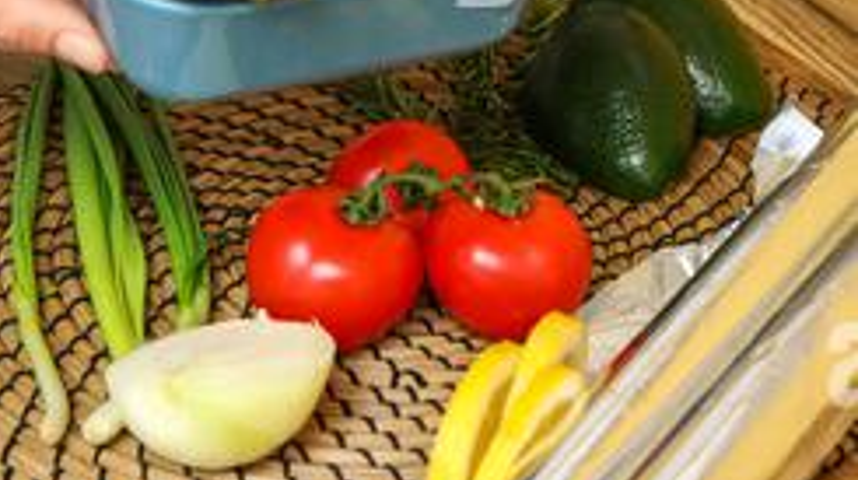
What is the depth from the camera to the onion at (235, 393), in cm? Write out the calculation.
Edge pixels: (117, 420), (335, 360)
True size across the line of sight ≈ 8.9 cm
Apparent size = √((335 - 117)² + (420 - 360)²) = 226 px
Focal length ≈ 2170 px
Distance from the camera = focal length × true size / apparent size = 2170 × 8.9 / 226 = 85.5 cm
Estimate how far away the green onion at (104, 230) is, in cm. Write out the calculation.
Edge pixels: (72, 70), (130, 353)
True size across the line of sight ≈ 13.0 cm
Apparent size = √((130 - 72)² + (353 - 70)²) = 289 px
Distance from the camera = focal length × true size / apparent size = 2170 × 13.0 / 289 = 97.6 cm
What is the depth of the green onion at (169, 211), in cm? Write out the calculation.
Edge pixels: (114, 78), (202, 324)
True size across the line of sight ≈ 12.0 cm
Apparent size = √((202 - 114)² + (324 - 78)²) = 261 px
Distance from the camera = focal length × true size / apparent size = 2170 × 12.0 / 261 = 99.8 cm
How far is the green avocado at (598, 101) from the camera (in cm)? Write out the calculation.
Edge pixels: (613, 1), (613, 196)
True size across the line of sight ≈ 9.2 cm
Apparent size = 196 - 1 = 195 px
Distance from the camera = focal length × true size / apparent size = 2170 × 9.2 / 195 = 102.4 cm
